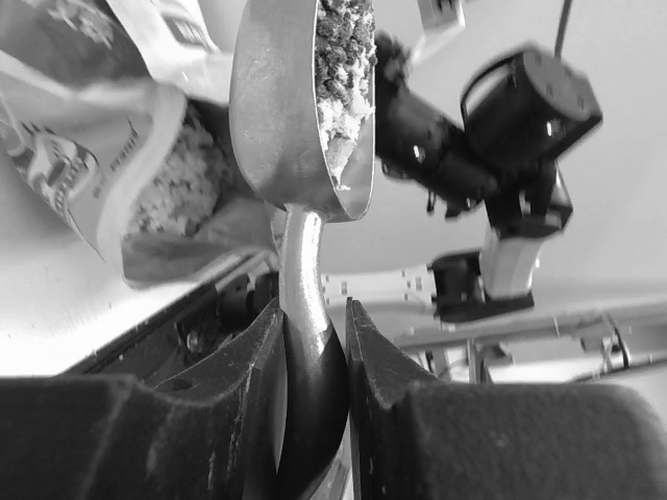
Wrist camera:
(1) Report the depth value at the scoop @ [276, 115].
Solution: 0.125 m from the camera.
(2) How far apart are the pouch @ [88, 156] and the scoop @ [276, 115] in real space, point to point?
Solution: approx 0.242 m
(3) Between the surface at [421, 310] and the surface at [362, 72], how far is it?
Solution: approx 0.442 m
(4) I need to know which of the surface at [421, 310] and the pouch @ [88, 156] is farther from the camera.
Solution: The surface at [421, 310].
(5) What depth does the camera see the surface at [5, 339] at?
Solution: Depth: 0.356 m.
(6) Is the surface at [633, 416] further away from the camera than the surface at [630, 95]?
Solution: no
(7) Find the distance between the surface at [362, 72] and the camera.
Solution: Depth: 0.175 m.
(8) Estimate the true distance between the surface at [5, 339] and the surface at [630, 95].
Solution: It's about 0.866 m.
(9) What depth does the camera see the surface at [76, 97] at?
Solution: About 0.294 m from the camera.
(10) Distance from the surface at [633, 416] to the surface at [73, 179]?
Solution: They're about 0.356 m apart.
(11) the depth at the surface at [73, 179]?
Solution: The depth is 0.303 m.
